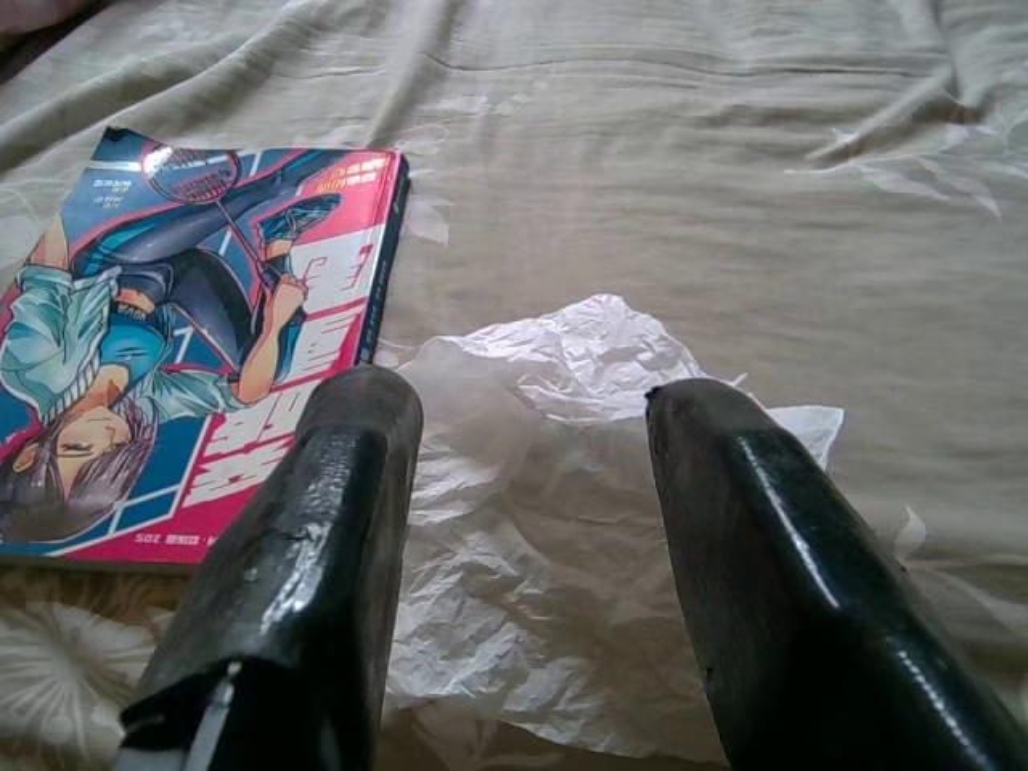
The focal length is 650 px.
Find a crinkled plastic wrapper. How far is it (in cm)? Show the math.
Pixel: (540, 625)
Edge pixels: (546, 316), (556, 740)
Span in pixels = √((556 - 546)² + (740 - 316)²) = 424 px
Actual span ≈ 15.3 cm
Distance = focal length · actual span / span in pixels = 650 · 15.3 / 424 = 23.5 cm
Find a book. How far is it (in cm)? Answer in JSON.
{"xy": [198, 285], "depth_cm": 27.5}
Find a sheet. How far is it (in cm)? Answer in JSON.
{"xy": [791, 175], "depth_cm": 34.4}
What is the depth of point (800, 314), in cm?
28.8
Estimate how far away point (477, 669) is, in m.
0.208
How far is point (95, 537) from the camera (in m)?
0.213
